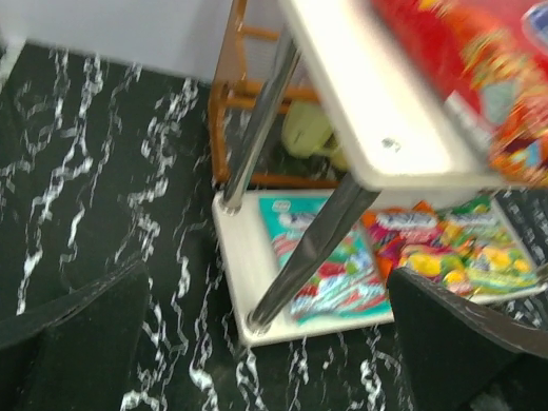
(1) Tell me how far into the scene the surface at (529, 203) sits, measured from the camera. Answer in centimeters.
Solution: 86 centimeters
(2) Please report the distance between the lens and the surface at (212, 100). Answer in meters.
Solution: 0.69 meters
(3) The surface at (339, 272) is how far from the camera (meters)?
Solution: 0.49 meters
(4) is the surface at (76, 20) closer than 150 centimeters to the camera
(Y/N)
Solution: Y
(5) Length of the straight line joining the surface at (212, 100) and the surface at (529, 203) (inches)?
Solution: 27 inches
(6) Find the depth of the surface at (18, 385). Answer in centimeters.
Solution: 7 centimeters
